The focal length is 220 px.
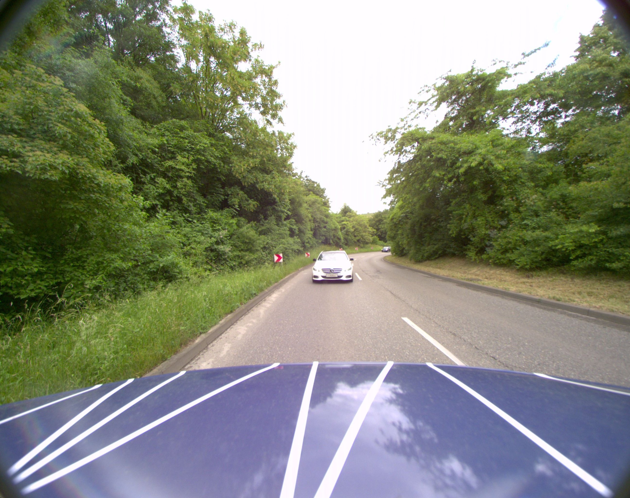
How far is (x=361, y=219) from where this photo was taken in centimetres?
6257

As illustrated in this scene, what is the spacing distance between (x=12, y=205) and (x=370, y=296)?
817 centimetres

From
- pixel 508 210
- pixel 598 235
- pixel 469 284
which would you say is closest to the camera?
pixel 598 235

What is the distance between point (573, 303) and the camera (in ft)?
17.8

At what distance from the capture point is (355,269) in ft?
55.9

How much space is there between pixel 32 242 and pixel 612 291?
40.3 ft

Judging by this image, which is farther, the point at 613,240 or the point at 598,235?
the point at 598,235

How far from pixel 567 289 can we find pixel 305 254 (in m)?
23.0

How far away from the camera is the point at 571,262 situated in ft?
22.6

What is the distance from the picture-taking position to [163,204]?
873 cm

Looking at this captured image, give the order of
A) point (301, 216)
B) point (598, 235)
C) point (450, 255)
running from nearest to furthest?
1. point (598, 235)
2. point (450, 255)
3. point (301, 216)

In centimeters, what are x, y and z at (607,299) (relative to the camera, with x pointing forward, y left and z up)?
(545, -716, -117)

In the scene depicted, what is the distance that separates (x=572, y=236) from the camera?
6121mm

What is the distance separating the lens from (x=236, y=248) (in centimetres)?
1158

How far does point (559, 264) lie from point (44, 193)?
12817 millimetres

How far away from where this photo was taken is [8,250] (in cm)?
308

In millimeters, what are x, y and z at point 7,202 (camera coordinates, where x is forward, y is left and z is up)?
(3006, 4189, 668)

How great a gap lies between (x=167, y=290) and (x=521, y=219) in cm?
1318

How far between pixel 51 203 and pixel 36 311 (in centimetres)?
190

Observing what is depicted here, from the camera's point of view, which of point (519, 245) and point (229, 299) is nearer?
point (229, 299)

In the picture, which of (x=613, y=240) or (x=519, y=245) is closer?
(x=613, y=240)

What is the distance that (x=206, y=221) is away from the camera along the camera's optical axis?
9225mm

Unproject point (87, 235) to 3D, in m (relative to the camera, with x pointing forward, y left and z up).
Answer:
(4.03, 4.16, 0.28)
